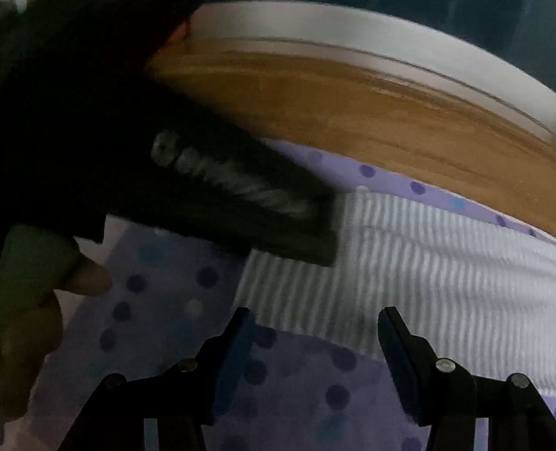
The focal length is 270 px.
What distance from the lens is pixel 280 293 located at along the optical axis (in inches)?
5.42

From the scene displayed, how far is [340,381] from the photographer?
10.8 centimetres

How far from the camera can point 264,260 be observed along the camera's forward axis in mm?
150

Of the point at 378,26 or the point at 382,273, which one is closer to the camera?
the point at 382,273

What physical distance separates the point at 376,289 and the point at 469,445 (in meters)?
0.105

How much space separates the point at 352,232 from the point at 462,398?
119 mm

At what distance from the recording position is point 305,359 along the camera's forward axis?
0.116 metres

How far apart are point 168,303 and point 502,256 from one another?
8.74 inches

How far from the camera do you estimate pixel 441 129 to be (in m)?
0.187

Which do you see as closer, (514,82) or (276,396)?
(276,396)

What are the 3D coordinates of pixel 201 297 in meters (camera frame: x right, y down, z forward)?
(-0.041, 0.038, 0.137)

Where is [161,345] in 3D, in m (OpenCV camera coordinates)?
(-0.061, 0.059, 0.119)

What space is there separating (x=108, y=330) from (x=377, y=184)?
0.208 metres

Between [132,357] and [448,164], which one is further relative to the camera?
[448,164]

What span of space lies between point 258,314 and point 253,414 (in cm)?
5.0

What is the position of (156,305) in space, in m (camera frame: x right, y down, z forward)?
(-0.067, 0.042, 0.133)

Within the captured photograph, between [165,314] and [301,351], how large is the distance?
0.073m

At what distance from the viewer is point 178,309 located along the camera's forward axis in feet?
0.434

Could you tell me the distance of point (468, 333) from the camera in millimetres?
114

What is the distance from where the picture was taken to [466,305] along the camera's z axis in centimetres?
12.6

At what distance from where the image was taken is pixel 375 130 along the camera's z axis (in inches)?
8.37
